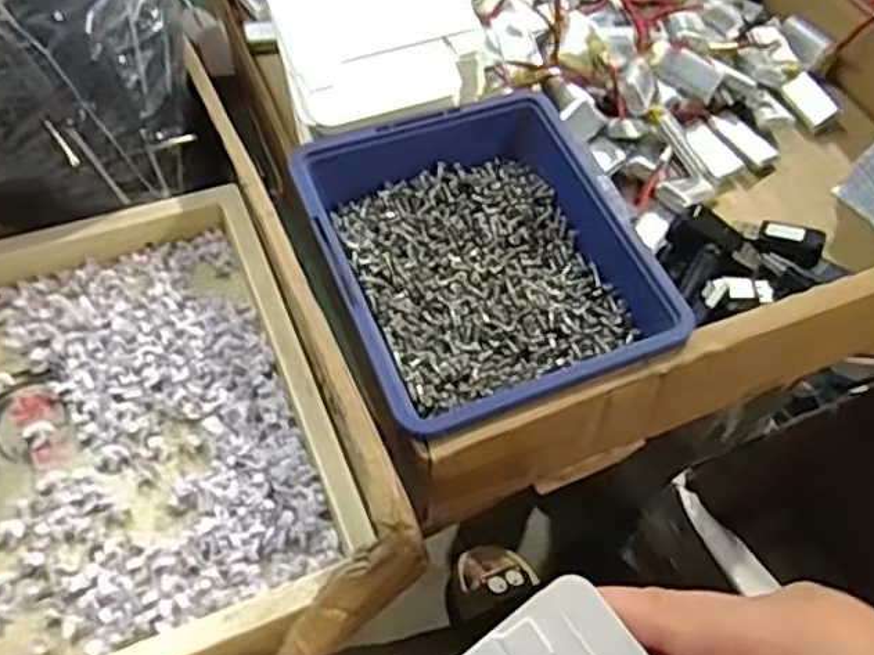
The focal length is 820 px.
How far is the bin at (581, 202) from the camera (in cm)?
34.3
